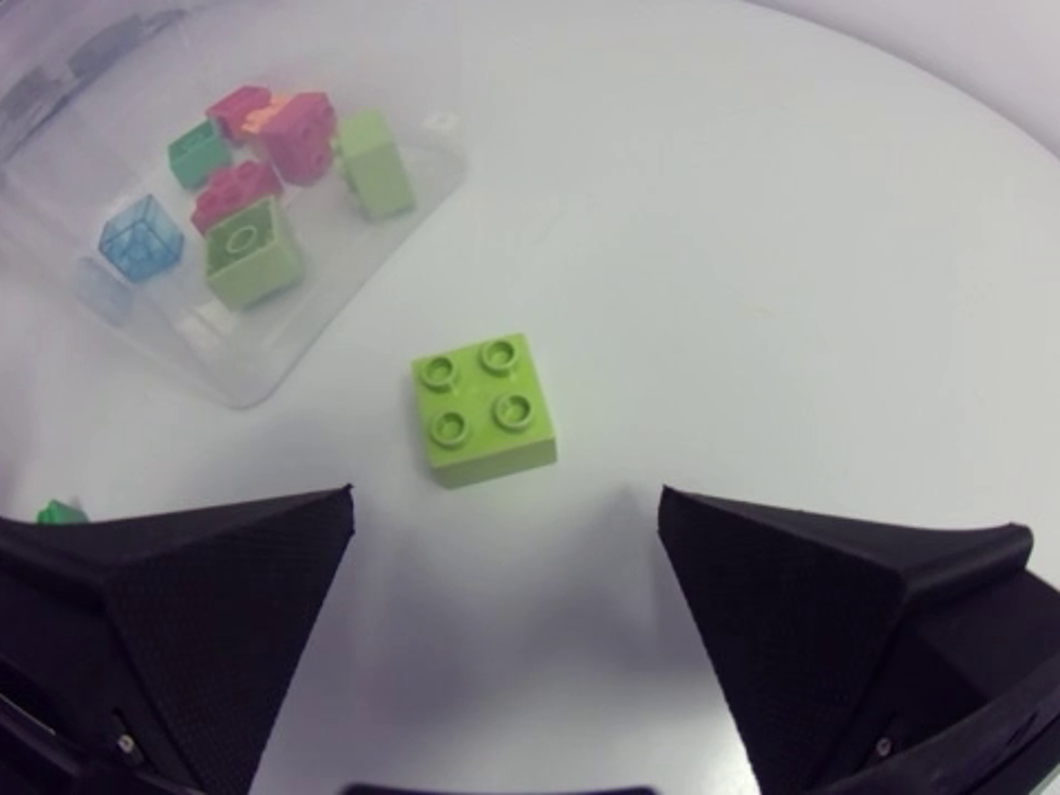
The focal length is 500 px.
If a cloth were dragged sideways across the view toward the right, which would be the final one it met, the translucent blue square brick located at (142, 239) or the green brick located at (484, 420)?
the green brick

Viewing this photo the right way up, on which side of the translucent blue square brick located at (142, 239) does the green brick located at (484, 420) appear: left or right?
right

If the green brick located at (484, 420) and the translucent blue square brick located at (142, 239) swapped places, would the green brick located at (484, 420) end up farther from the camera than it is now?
yes

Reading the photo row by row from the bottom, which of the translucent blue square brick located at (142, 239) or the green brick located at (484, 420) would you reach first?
the green brick

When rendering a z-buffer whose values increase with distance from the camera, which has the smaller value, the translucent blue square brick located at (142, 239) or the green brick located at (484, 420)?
the green brick

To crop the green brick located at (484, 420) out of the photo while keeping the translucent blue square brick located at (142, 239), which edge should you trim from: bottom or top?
bottom

